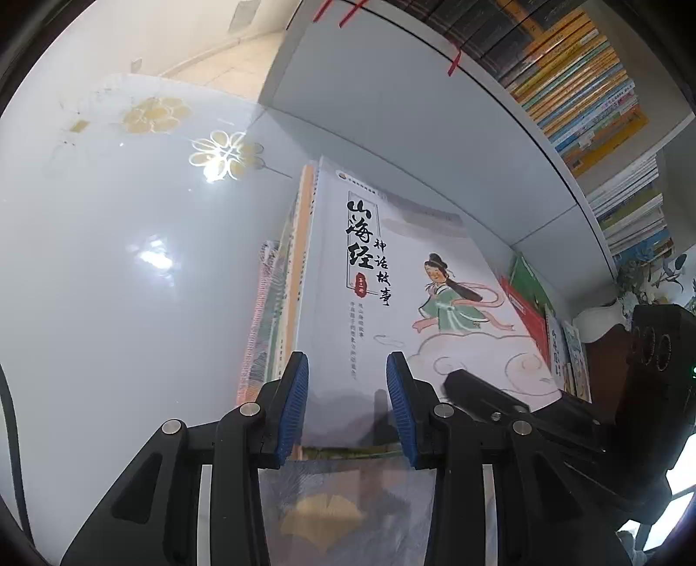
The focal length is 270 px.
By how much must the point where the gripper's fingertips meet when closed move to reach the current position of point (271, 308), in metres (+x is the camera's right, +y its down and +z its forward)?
(-0.045, -0.024, 0.027)

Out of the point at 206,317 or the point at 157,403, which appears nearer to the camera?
the point at 157,403

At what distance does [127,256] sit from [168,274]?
3.6 cm

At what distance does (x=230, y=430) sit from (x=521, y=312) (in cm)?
36.9

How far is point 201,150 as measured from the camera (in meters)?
0.19

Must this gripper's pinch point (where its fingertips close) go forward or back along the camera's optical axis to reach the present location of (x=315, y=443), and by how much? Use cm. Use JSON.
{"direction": "back", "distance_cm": 2.3}

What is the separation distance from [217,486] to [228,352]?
0.10m

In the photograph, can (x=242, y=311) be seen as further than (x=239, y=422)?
Yes

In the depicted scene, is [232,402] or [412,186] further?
[412,186]

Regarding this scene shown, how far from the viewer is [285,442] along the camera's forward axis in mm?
73

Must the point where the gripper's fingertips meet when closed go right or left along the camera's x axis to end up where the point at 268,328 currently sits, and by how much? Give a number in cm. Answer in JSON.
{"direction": "left", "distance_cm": 4.5}

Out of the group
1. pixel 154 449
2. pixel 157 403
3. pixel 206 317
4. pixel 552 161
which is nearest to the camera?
pixel 154 449

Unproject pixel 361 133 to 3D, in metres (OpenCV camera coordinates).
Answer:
(0.019, -0.187, 0.279)

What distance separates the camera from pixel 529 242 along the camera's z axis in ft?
1.28

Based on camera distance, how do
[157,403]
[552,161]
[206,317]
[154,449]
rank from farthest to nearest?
1. [552,161]
2. [206,317]
3. [157,403]
4. [154,449]

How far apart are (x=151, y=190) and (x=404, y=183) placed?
0.928ft

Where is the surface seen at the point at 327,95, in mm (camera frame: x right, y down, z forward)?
(-20, -216, 237)

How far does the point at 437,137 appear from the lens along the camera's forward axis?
0.877 feet

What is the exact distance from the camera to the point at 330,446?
110mm

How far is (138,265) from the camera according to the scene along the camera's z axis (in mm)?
135

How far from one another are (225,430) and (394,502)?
0.15 metres

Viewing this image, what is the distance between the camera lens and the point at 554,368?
322 millimetres

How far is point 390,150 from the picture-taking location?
295 millimetres

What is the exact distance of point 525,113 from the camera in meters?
0.20

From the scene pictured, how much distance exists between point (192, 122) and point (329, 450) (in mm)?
302

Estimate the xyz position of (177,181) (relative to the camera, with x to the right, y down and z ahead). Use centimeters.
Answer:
(-13.4, -8.7, 16.9)

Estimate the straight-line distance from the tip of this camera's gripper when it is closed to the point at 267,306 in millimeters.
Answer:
62
